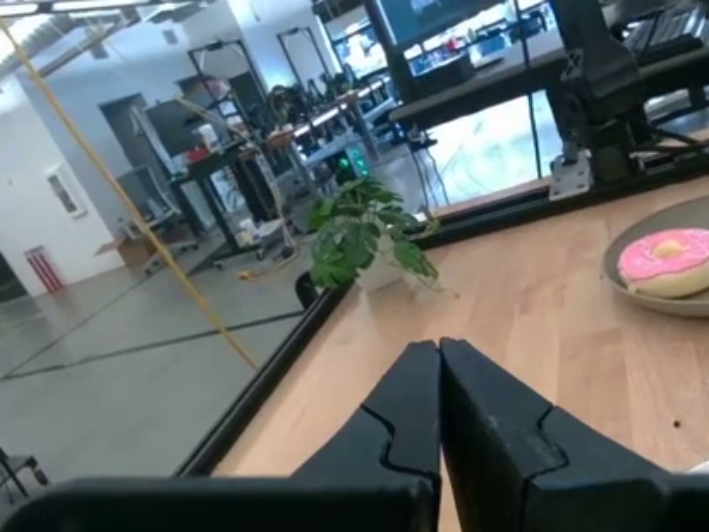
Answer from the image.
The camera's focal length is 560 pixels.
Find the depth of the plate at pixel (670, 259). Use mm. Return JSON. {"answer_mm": 439}
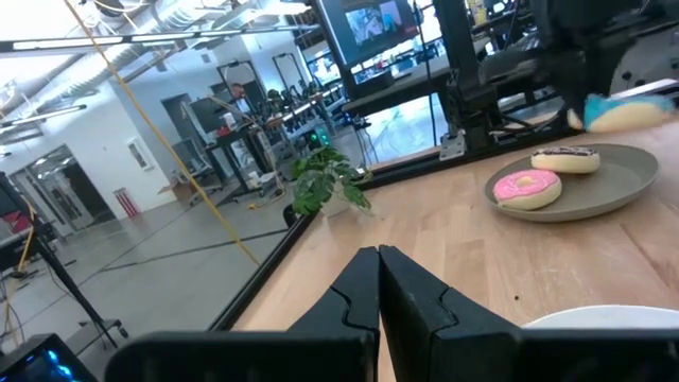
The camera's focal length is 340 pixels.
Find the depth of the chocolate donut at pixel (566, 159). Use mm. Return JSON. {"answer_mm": 471}
